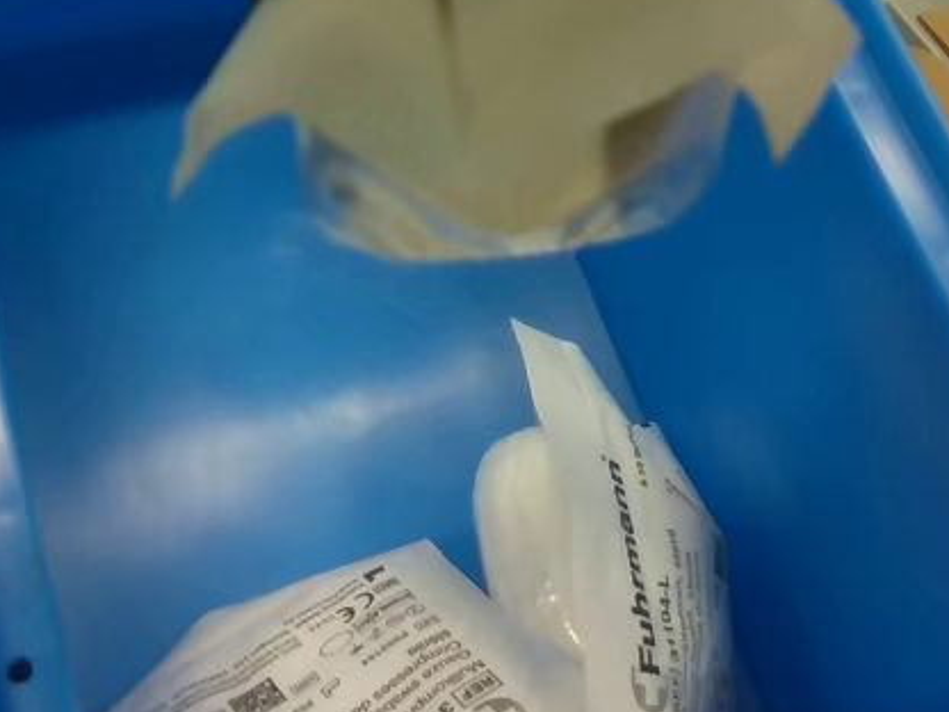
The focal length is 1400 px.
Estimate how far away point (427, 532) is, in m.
0.29
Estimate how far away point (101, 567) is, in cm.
27.8
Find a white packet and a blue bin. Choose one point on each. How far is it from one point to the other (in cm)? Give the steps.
White packet: pixel (591, 484), depth: about 23.9 cm
Blue bin: pixel (185, 405), depth: about 30.0 cm
Gap in the image plane: about 8.0 cm
Depth gap = 30.0 - 23.9 = 6.1 cm
Total distance = sqrt(gap in the image plane^2 + depth gap^2) = sqrt(8.0^2 + 6.1^2) = 10.1 cm
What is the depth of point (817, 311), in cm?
23.7
